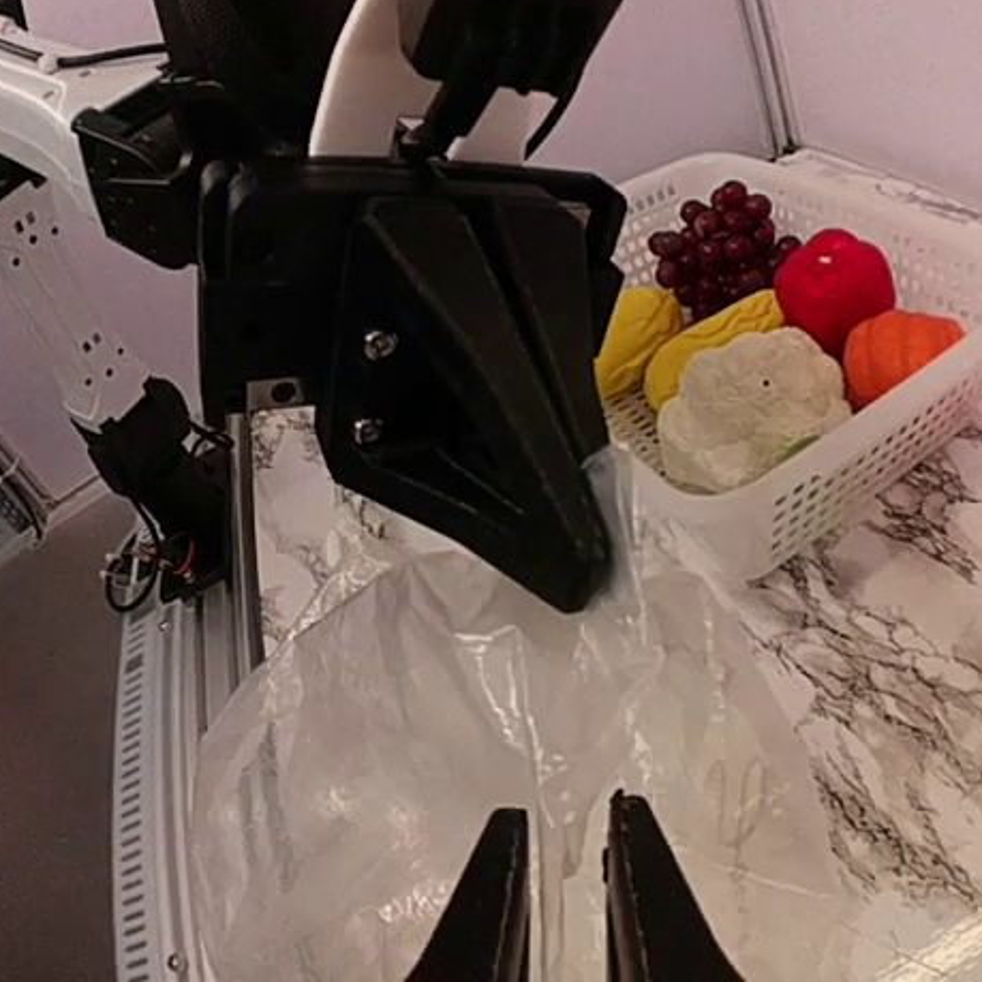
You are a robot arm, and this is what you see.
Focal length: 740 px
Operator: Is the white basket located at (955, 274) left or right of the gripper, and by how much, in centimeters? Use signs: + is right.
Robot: 24.7
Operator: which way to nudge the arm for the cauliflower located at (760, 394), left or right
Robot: right
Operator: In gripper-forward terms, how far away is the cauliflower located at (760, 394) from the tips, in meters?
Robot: 0.298
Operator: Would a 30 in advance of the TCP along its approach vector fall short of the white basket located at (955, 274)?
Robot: no
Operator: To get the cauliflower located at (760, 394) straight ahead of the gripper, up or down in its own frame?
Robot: down
